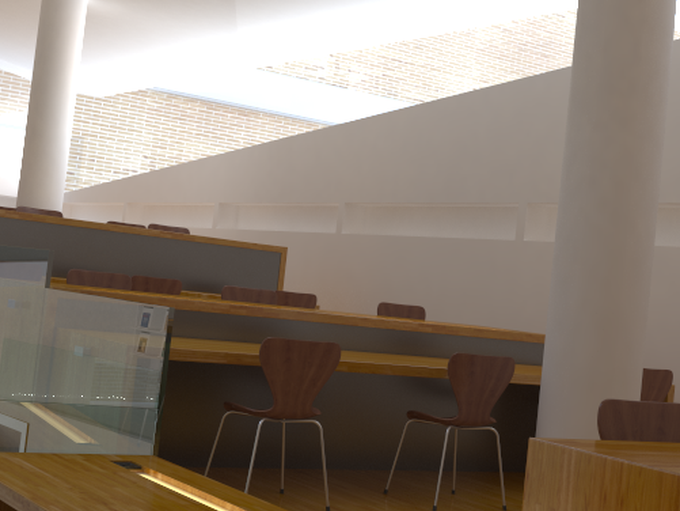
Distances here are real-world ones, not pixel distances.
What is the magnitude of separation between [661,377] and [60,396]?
300 centimetres

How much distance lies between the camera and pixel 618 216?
518 cm

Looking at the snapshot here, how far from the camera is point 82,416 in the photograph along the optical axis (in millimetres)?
4298

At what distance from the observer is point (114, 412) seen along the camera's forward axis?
14.3ft

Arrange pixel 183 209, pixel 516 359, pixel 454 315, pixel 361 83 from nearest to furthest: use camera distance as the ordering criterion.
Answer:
pixel 516 359
pixel 454 315
pixel 361 83
pixel 183 209

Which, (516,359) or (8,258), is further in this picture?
(516,359)

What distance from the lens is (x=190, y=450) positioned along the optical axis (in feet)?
18.7

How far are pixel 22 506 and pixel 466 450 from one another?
12.0 ft

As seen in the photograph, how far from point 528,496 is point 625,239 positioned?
253cm

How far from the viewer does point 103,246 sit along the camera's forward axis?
27.8 feet

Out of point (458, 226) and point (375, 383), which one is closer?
point (375, 383)

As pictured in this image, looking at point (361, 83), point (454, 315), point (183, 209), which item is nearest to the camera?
point (454, 315)

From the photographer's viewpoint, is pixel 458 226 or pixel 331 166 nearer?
pixel 458 226

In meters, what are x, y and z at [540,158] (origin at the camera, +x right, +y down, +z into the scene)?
(1.36, -0.66, 8.22)

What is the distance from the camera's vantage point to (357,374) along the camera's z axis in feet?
20.5

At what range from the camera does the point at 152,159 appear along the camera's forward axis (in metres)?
13.6

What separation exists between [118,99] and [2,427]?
10792 millimetres

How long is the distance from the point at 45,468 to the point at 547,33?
5.64 m

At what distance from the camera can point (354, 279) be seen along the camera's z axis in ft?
32.3

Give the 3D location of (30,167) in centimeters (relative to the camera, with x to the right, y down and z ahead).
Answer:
(-289, -82, 1110)

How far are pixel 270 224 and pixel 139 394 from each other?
696 cm

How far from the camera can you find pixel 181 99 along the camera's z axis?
43.1 feet

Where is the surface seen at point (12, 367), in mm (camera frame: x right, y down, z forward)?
(-1496, 512, 5471)
